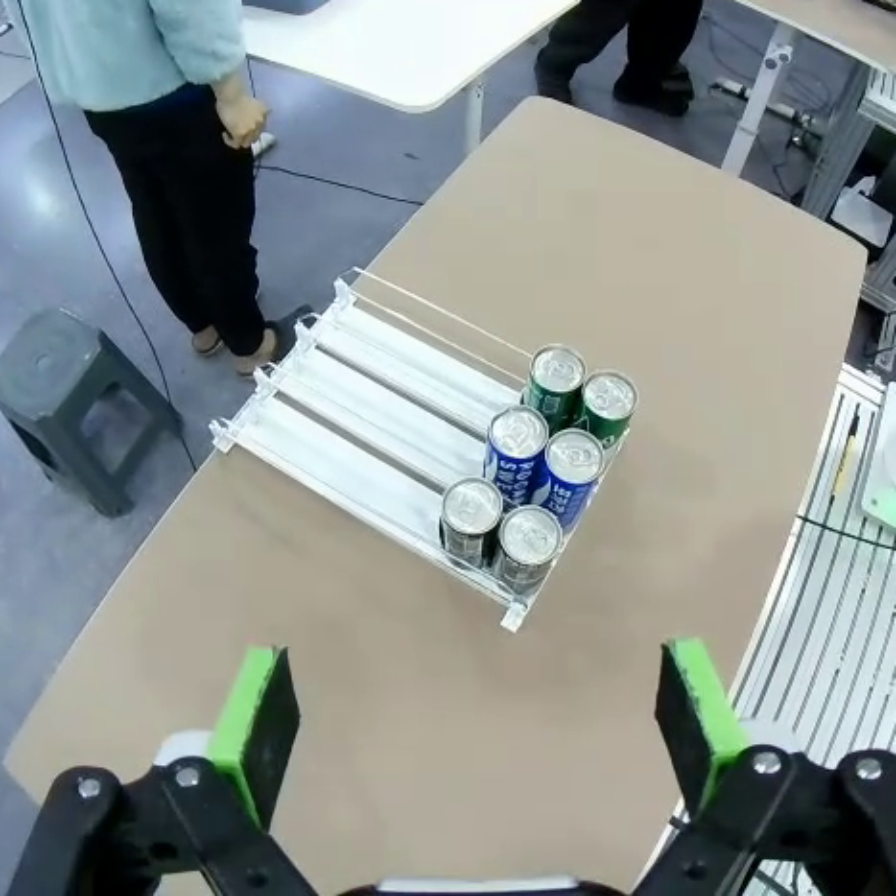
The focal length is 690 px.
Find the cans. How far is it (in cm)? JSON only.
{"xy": [547, 465], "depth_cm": 57.5}
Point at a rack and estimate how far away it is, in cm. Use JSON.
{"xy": [365, 390], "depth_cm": 75.7}
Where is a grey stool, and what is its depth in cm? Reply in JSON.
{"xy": [75, 407], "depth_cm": 131.2}
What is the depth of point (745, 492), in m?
0.733
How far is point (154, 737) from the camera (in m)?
0.579
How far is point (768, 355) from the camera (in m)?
0.820
